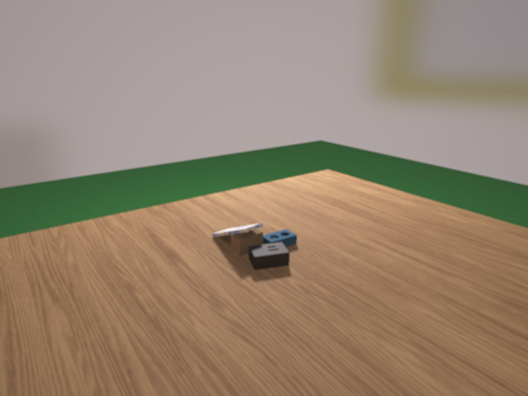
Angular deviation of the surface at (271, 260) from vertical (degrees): 0°
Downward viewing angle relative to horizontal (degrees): 19°
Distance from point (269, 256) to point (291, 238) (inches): 4.6in
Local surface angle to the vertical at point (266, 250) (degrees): 89°
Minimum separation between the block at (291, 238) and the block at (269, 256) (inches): 0.8in
